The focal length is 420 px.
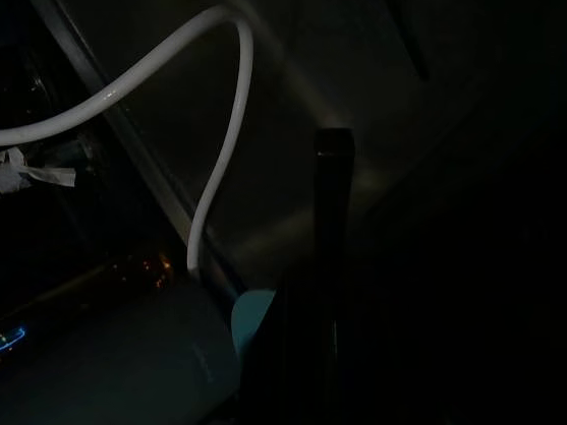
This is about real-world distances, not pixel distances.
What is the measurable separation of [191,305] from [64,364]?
9.5cm

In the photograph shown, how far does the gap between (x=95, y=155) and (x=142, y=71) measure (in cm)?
20.0

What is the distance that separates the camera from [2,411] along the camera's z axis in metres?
0.259

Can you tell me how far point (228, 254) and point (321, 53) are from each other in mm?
197

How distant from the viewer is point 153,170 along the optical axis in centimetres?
37.3

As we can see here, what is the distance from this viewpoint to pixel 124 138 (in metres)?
0.382

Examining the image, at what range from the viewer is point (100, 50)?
394 mm

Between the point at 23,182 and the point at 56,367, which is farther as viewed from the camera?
the point at 23,182

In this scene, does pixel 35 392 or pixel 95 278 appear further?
pixel 95 278

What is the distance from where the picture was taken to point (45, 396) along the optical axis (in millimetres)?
268

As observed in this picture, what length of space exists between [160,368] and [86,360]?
0.168ft

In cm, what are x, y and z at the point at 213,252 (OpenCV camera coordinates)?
(-5.8, 3.3, 34.4)

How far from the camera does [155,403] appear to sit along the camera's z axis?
28.3 centimetres

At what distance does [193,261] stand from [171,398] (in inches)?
4.12

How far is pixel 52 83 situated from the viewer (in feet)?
1.404

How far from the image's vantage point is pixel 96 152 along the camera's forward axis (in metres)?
0.416

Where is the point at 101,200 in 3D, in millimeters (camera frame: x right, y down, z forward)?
(-194, -12, 446)

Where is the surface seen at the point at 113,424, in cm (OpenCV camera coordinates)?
(-11.1, 13.9, 27.0)

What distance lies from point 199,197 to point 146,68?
132 mm

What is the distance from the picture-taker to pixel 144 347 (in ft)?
0.982
